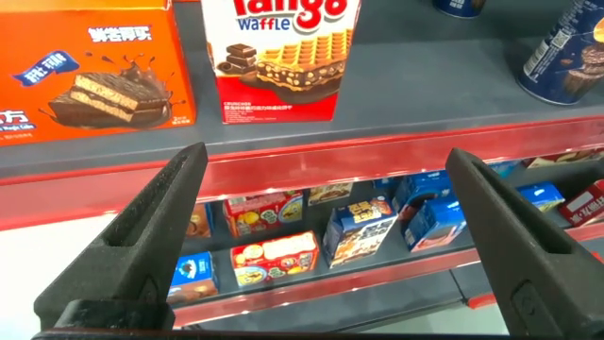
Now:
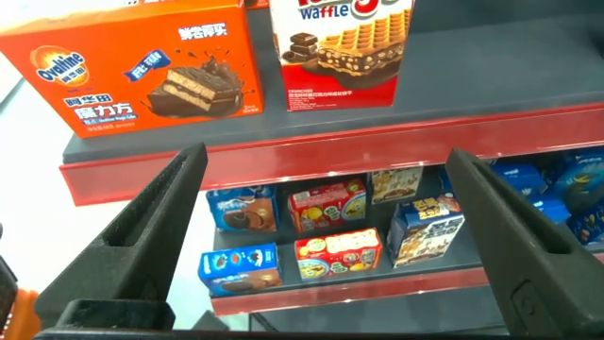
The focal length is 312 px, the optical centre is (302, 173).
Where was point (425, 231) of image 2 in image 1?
[359, 234]
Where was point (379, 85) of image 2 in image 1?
[320, 101]
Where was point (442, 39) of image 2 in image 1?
[377, 52]
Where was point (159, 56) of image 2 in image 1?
[62, 58]
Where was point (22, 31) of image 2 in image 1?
out of view
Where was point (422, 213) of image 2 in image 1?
[356, 217]
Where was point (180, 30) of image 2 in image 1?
[91, 31]
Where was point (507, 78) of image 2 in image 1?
[435, 97]
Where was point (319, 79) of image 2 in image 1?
[258, 93]
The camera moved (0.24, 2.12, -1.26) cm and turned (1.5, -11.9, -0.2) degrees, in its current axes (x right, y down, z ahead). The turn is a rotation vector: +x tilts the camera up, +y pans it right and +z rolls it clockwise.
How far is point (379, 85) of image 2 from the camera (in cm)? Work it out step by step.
Match in image 1: (320, 101)
Lens distortion: small
Without the rotation = (320, 101) rotated by (-1.5, 11.9, 0.2) degrees = (387, 107)
Shift in y = 107 - 85 = 22 px
Pixels from centre = 107 - 173 = -66 px
Depth = (focal length * move down - pixels from centre * move ahead) / shift = (312 * 2.12 - (-66) * (-1.26)) / 22 = (661.44 - 83.16) / 22 = 578.28 / 22 = 26.3 cm
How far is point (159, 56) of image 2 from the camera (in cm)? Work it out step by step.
Match in image 1: (62, 58)
Lens distortion: small
Without the rotation = (62, 58) rotated by (-1.5, 11.9, 0.2) degrees = (154, 80)
Shift in y = 80 - 56 = 24 px
Pixels from centre = 80 - 173 = -93 px
Depth = (focal length * move down - pixels from centre * move ahead) / shift = (312 * 2.12 - (-93) * (-1.26)) / 24 = (661.44 - 117.18) / 24 = 544.26 / 24 = 22.7 cm
